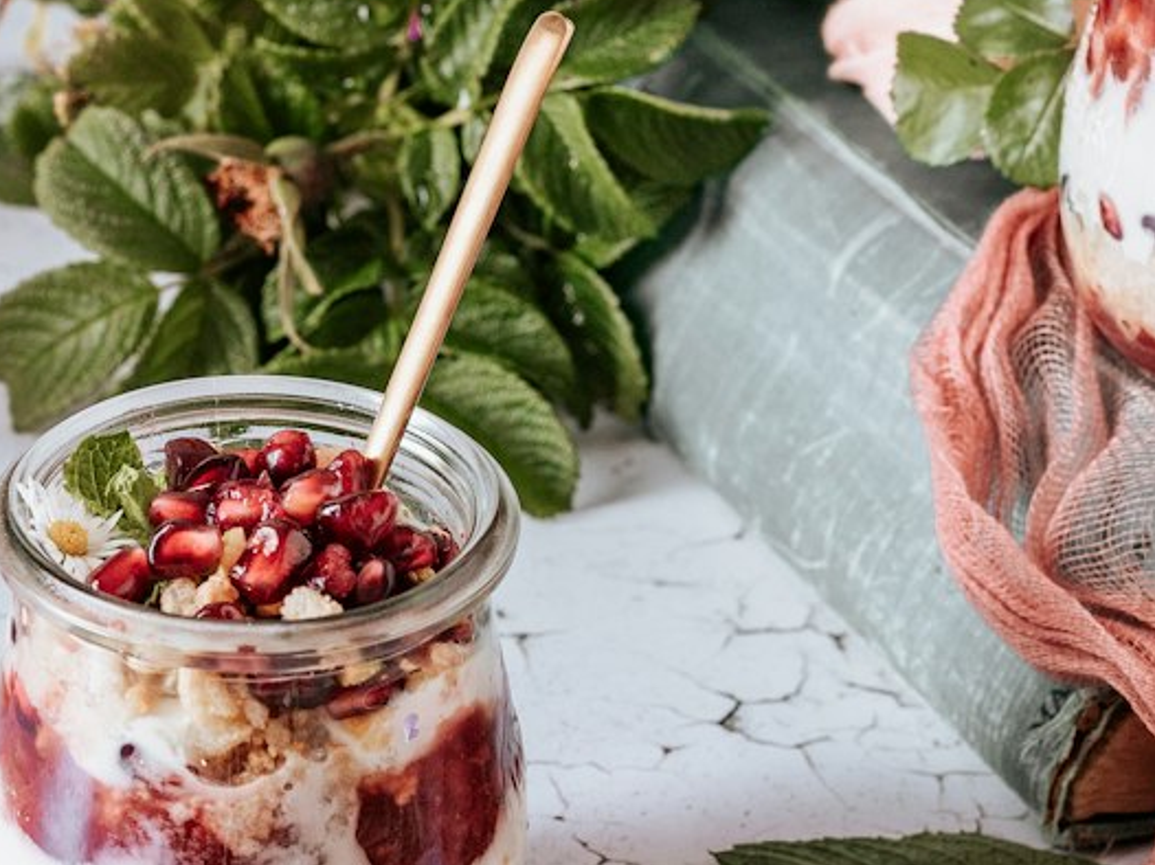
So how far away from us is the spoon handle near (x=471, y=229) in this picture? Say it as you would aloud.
Seventy centimetres.
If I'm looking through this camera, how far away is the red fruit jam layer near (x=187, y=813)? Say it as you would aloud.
Sixty-seven centimetres.
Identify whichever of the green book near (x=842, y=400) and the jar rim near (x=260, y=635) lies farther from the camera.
The green book.
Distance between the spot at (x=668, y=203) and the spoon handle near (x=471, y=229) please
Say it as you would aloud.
Sixteen centimetres.
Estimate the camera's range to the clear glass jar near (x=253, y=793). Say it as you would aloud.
Sixty-seven centimetres.
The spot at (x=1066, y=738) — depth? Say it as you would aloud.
Seventy-four centimetres.
